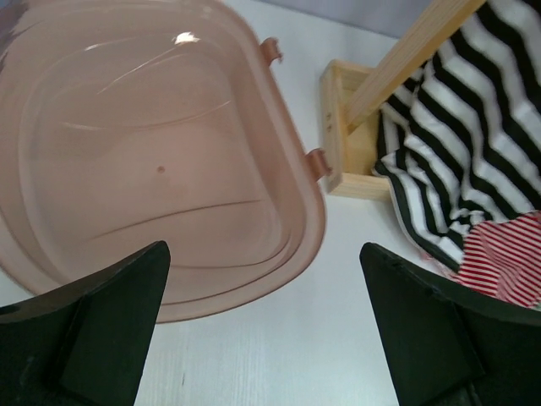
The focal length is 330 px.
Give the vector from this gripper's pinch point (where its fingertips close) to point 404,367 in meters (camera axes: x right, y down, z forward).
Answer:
(0.044, 0.032, -0.045)

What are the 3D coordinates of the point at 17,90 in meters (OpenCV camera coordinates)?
(-0.317, -0.143, 0.406)

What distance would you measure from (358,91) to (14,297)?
510 mm

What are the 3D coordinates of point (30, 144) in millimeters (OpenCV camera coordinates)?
(-313, -80, 423)

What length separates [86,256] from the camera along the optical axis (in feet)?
1.296

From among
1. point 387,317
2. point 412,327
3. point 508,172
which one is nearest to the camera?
point 412,327

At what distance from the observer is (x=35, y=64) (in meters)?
0.409

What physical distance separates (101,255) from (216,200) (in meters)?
0.162

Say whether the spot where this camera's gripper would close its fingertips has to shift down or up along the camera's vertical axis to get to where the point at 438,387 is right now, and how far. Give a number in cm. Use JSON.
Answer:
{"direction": "down", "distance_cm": 2.7}

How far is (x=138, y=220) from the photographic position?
42.8 centimetres

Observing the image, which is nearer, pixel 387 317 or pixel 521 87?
pixel 387 317

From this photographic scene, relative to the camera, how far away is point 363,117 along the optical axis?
1.622 feet

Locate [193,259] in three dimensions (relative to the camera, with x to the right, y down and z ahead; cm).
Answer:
(-10.0, 6.8, 42.3)

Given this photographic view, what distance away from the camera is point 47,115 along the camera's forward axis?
0.441 meters

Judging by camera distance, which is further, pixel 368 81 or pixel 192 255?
pixel 368 81

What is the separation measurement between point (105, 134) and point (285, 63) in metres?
0.338

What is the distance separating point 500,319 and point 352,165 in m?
0.510

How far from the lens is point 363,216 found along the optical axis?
0.531 m

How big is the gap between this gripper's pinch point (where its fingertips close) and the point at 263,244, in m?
0.302

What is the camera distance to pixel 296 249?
0.382 meters

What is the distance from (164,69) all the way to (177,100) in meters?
0.047

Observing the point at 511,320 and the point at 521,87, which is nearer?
the point at 511,320

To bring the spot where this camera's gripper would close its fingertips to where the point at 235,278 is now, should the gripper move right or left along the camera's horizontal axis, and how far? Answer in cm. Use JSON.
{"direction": "left", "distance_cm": 4.0}

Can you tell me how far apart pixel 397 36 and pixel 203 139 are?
527 millimetres

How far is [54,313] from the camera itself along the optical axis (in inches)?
2.75

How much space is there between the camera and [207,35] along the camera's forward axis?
1.586ft

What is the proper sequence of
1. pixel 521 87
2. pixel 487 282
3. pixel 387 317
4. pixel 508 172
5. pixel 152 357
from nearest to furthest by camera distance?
pixel 387 317 → pixel 152 357 → pixel 521 87 → pixel 508 172 → pixel 487 282
